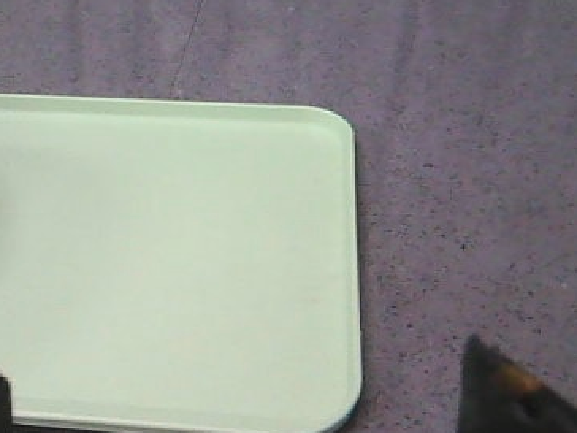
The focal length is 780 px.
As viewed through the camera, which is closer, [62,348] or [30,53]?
[62,348]

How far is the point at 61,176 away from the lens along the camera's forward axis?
0.459 metres

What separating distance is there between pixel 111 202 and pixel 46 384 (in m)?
0.133

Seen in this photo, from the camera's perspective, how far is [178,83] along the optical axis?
0.572m

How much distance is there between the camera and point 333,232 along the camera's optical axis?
432 millimetres

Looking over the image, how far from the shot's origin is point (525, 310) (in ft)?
1.295

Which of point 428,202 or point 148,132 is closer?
point 428,202

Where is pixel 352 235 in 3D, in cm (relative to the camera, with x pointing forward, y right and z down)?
(42.1, 3.4, 1.0)

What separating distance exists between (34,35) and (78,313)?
0.346m

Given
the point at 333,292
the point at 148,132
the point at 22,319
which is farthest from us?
the point at 148,132

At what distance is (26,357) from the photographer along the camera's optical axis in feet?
1.153

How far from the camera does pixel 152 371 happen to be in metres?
0.348

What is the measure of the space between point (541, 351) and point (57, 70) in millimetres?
401

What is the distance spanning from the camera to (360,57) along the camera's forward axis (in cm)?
61.3

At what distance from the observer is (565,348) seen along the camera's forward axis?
1.232ft

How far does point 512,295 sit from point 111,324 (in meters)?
0.199

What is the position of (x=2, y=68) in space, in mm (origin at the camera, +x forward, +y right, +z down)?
(585, -220, -114)

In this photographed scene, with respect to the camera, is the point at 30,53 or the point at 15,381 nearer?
the point at 15,381

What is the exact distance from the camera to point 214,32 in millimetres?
646

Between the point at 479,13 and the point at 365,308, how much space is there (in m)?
0.383

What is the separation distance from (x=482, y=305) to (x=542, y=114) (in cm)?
20.2

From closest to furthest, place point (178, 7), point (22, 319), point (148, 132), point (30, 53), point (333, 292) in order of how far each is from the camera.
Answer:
point (22, 319) → point (333, 292) → point (148, 132) → point (30, 53) → point (178, 7)

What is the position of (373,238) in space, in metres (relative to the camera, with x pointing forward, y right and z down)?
(0.434, 0.046, 0.012)
